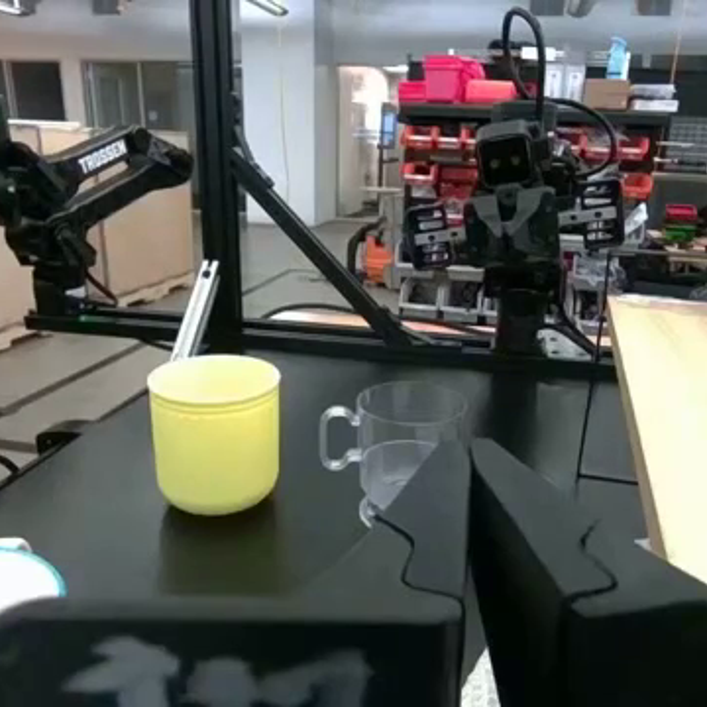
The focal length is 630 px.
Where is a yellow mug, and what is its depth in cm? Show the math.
Position in the image: (199, 488)
Opposite edges: (214, 356), (214, 513)
Span in the image = 513 − 356 = 157 px
True span ≈ 11.3 cm
Depth = focal length × true span / span in the image = 630 × 11.3 / 157 = 45.3 cm
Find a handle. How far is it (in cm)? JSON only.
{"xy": [334, 464], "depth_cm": 44.0}
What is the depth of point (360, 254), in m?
4.21
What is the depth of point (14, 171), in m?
0.73
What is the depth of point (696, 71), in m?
3.44
